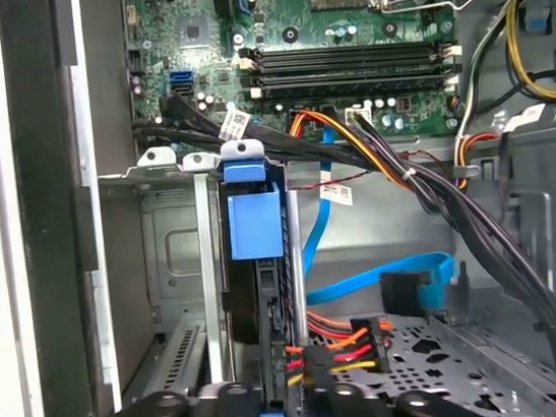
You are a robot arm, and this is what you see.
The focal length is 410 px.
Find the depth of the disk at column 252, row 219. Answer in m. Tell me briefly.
0.163 m.

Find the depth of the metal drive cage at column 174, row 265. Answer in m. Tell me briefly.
0.313 m.

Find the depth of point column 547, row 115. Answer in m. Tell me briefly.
0.237 m.

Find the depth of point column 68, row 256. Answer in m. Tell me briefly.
0.142 m.

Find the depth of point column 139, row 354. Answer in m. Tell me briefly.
0.251 m.

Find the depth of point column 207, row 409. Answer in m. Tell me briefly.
0.106 m.

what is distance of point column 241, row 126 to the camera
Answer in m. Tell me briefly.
Point column 241, row 126 sits about 0.229 m away.

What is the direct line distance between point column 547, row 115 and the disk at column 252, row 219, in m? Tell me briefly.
Somewhere around 0.190 m.

